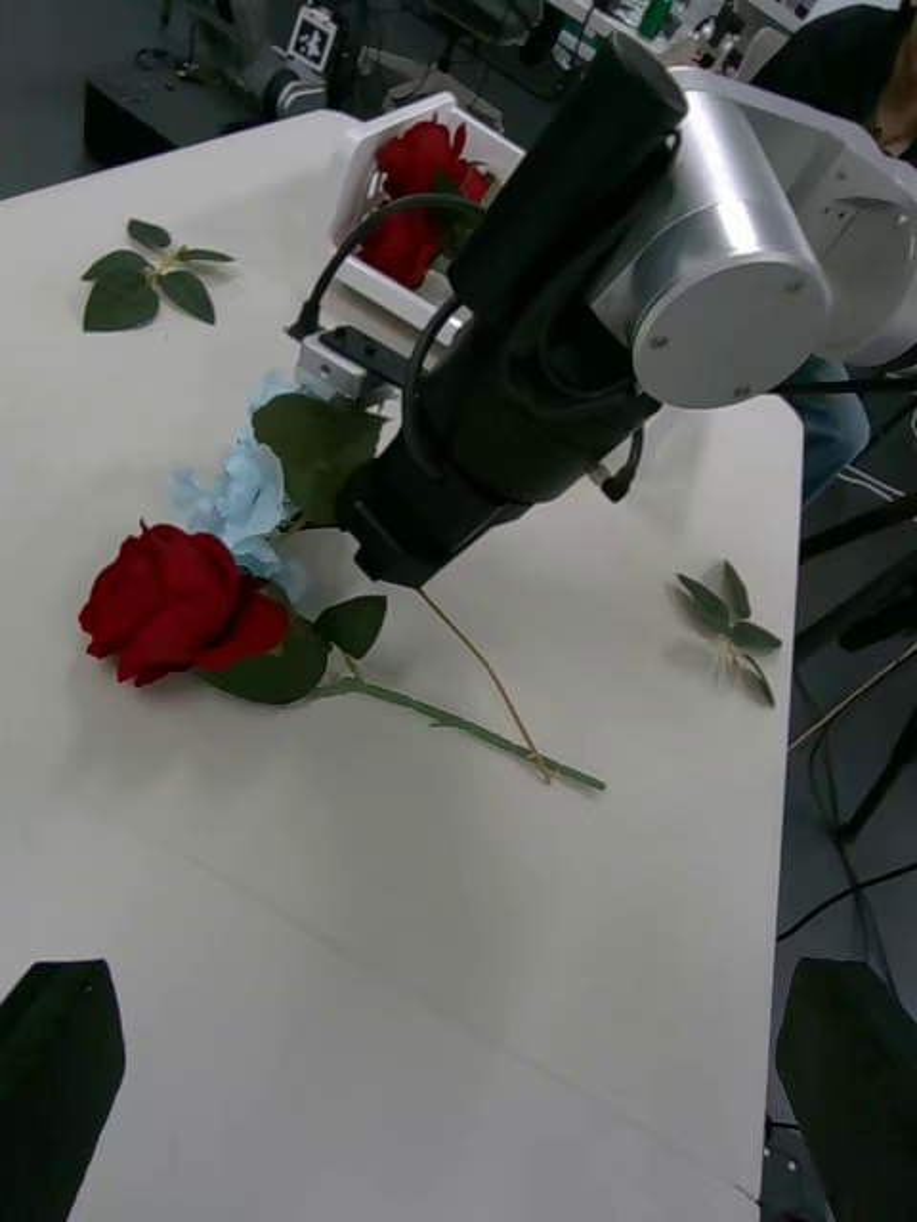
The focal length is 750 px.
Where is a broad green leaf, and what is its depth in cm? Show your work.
Pixel: (113, 298)
Endpoints: (86, 301), (157, 301)
Span in the image = 157 - 86 = 71 px
Real span ≈ 5.1 cm
Depth = focal length * real span / span in the image = 750 * 5.1 / 71 = 53.9 cm
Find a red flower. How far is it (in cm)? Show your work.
Pixel: (161, 600)
Endpoints: (119, 678), (233, 560)
Span in the image = sqrt((233 - 119)^2 + (678 - 560)^2) = 164 px
Real span ≈ 7.8 cm
Depth = focal length * real span / span in the image = 750 * 7.8 / 164 = 35.7 cm
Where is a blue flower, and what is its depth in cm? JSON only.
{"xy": [247, 499], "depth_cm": 39.9}
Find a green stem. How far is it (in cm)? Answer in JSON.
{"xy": [430, 715], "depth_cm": 44.6}
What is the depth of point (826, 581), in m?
2.259
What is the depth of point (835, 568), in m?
2.333
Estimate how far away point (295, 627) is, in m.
0.401
